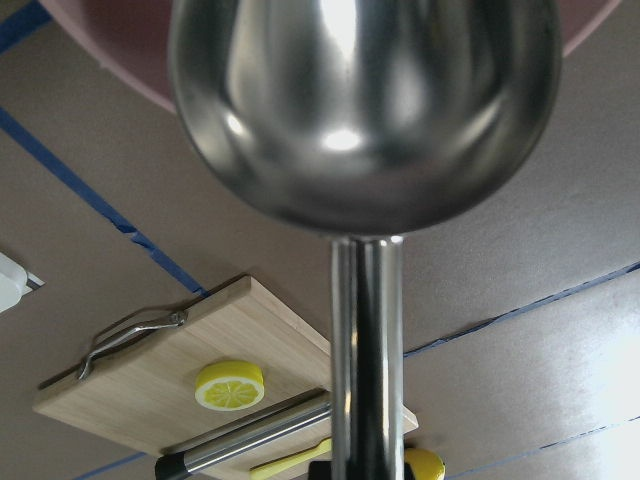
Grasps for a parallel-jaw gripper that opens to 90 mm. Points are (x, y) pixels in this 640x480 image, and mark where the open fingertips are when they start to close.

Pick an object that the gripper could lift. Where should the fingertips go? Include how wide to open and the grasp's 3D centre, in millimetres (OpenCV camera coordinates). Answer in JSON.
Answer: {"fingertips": [[183, 384], [274, 378]], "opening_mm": 79, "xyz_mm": [-81, 127, 410]}

